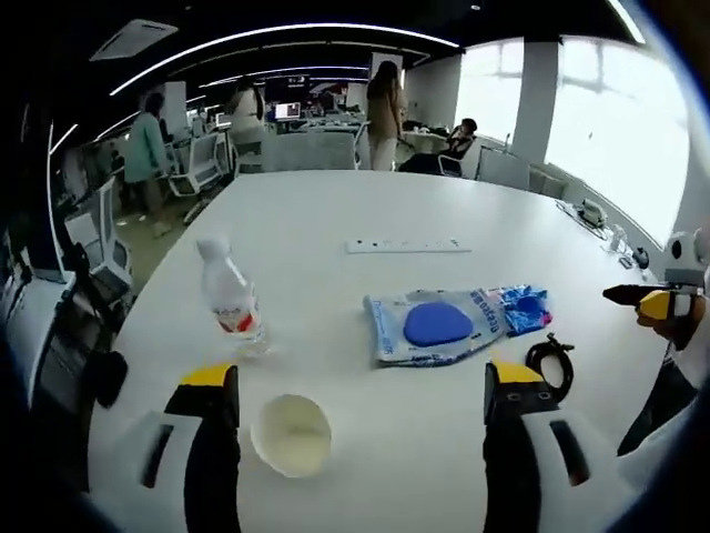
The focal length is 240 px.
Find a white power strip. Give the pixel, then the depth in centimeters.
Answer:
(406, 245), 50.6 centimeters

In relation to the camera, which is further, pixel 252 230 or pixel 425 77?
pixel 425 77

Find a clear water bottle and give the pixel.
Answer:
[231, 300]

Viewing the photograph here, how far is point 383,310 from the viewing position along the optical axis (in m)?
0.340

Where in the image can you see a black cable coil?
(549, 368)

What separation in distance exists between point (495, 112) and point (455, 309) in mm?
3686

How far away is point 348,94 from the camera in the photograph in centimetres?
440.8

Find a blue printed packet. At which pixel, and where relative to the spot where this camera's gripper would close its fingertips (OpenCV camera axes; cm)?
(525, 311), offset (30.3, 3.7, 22.4)

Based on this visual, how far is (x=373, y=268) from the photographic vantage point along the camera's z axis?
438 mm

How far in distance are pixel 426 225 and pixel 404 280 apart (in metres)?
0.234

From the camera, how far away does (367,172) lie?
941 mm

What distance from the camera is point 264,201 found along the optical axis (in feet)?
2.178

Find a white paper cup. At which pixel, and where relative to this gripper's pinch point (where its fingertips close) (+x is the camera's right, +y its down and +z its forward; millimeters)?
(292,434), offset (-71, 131, 68)

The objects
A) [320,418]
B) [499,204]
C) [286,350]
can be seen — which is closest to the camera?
[320,418]

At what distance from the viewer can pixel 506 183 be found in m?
1.256

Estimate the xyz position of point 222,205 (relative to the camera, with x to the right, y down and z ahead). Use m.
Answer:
(-0.443, -0.184, 0.636)

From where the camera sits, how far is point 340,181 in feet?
2.710

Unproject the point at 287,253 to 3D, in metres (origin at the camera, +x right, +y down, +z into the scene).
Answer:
(-0.149, -0.020, 0.458)

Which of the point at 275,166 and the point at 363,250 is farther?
the point at 275,166

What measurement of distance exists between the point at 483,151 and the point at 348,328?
1.426 m

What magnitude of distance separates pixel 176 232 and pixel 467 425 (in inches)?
115.35

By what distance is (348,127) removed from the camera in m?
2.876
